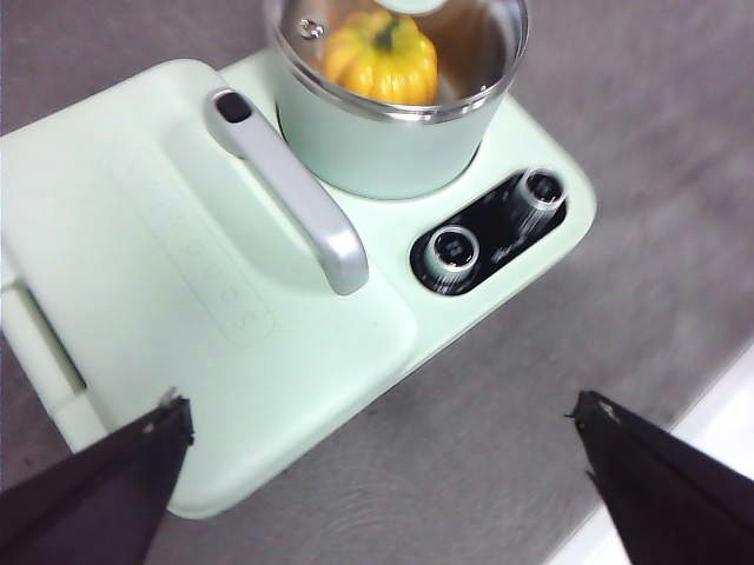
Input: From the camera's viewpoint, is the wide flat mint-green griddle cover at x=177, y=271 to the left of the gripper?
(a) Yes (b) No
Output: (a)
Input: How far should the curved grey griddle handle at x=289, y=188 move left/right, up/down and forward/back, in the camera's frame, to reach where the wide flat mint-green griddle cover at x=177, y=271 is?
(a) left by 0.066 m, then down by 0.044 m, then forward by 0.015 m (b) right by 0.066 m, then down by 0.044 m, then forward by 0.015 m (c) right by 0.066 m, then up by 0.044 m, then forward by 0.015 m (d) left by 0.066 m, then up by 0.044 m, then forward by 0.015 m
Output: (a)
